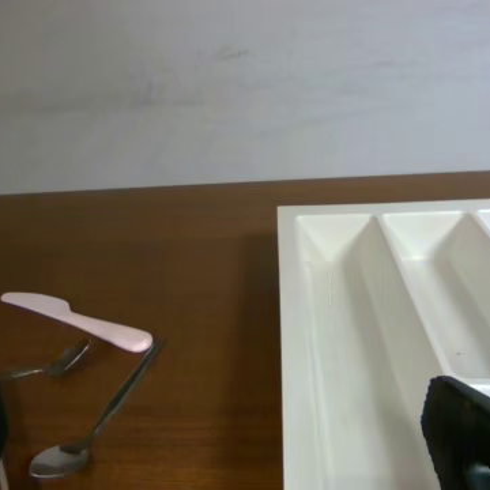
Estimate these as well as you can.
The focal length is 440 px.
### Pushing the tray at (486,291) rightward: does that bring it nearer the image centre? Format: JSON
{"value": "no"}

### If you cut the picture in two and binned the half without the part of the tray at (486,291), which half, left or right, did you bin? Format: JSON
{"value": "left"}

